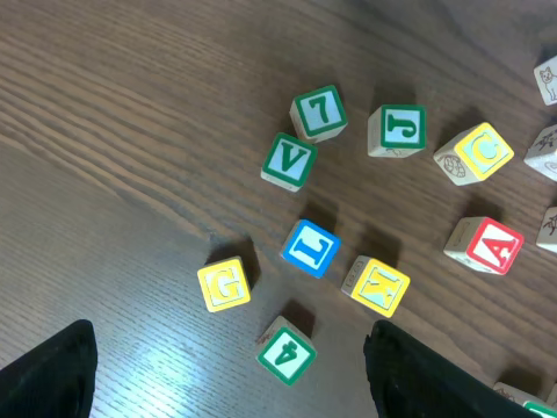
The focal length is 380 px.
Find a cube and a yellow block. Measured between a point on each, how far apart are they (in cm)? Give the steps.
Cube: at (484, 244), depth ~ 24.6 cm
Yellow block: at (223, 283), depth ~ 25.5 cm
Difference across the image ~ 17.4 cm
Depth difference = 25.5 - 24.6 = 0.9 cm
Total distance = sqrt(difference across the image**2 + depth difference**2) = sqrt(17.4**2 + 0.9**2) = 17.4 cm
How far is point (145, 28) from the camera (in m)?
0.301
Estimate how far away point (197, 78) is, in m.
0.296
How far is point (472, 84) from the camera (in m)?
0.283
